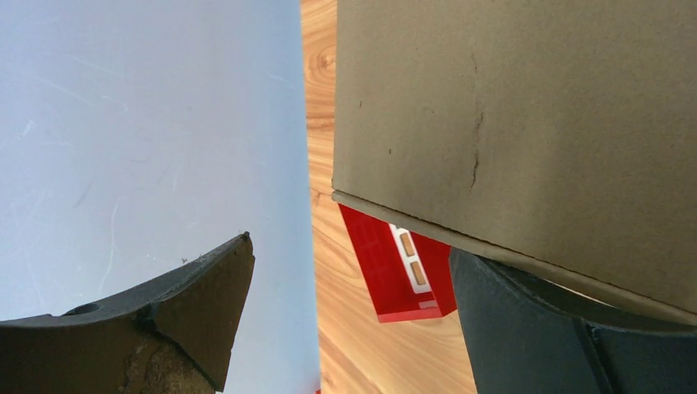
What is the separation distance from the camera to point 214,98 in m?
0.342

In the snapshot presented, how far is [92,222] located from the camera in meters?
0.309

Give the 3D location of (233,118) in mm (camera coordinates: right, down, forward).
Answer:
(-123, -82, 356)

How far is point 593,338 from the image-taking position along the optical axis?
0.062 m

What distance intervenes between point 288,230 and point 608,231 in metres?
0.362

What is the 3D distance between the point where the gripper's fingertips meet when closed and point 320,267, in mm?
238

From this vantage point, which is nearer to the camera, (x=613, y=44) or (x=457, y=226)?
(x=613, y=44)

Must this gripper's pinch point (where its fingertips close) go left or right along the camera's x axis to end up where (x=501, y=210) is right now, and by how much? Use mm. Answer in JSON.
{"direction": "right", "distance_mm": 47}

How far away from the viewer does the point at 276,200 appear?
1.328 feet

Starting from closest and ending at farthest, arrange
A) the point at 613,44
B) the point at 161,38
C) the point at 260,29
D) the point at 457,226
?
the point at 613,44 → the point at 457,226 → the point at 161,38 → the point at 260,29

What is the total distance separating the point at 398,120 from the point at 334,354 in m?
0.321

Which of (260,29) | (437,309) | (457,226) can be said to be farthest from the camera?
(260,29)

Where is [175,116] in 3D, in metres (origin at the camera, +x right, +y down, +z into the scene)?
(-0.166, -0.078, 0.327)

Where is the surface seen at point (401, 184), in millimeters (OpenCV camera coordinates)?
(19, -6, 143)

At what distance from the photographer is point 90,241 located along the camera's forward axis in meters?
0.311

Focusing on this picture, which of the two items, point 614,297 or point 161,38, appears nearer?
point 614,297

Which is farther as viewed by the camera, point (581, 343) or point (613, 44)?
point (613, 44)

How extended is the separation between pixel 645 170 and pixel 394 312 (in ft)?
0.613

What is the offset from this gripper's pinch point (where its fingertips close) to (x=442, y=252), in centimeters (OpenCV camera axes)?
(5.4, 1.4, 6.6)

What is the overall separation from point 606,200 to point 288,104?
0.342 meters

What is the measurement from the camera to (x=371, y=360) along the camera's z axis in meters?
0.328

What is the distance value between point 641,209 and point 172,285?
11.6 cm

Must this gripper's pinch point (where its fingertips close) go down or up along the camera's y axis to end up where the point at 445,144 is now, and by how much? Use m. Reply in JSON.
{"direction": "up", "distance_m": 0.037}

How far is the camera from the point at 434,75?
12.7 centimetres

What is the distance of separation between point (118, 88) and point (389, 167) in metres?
0.272

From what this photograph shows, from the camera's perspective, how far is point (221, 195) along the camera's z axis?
0.369 m

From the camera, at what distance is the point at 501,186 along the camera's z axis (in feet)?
0.360
